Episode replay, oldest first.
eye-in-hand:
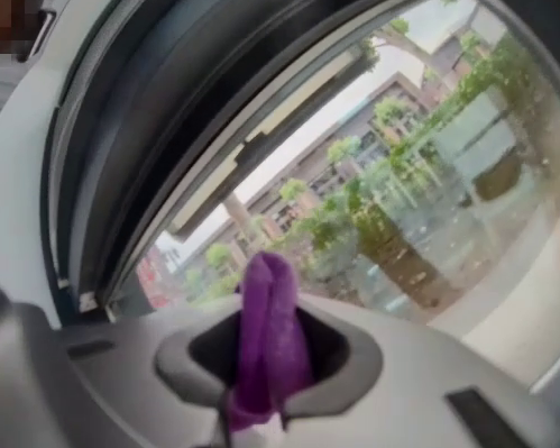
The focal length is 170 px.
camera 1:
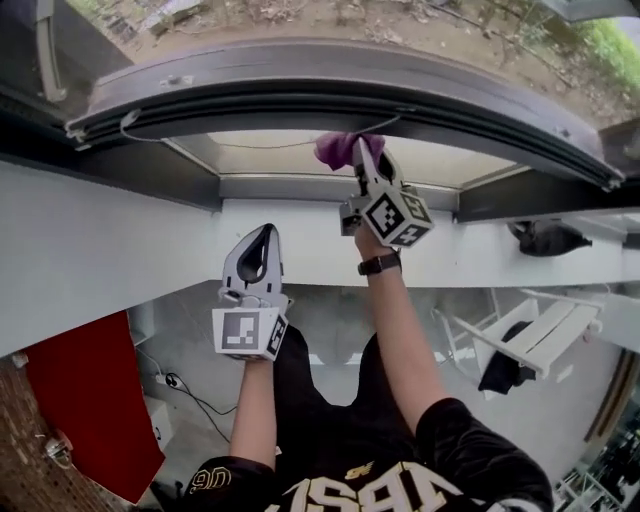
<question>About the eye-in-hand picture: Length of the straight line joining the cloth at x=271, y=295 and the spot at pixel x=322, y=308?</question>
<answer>Approximately 2.8 cm.</answer>
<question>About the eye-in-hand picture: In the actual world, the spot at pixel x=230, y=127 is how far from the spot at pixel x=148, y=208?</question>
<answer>Approximately 11.8 cm.</answer>
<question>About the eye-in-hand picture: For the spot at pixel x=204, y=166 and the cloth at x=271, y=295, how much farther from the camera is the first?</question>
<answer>Approximately 6.1 cm.</answer>
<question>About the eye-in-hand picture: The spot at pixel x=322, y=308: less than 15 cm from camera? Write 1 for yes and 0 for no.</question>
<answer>1</answer>
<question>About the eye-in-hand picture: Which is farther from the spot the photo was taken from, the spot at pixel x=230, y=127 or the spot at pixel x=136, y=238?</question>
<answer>The spot at pixel x=136, y=238.</answer>
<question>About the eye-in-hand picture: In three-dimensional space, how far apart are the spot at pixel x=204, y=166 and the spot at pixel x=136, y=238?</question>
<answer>Approximately 13.7 cm.</answer>
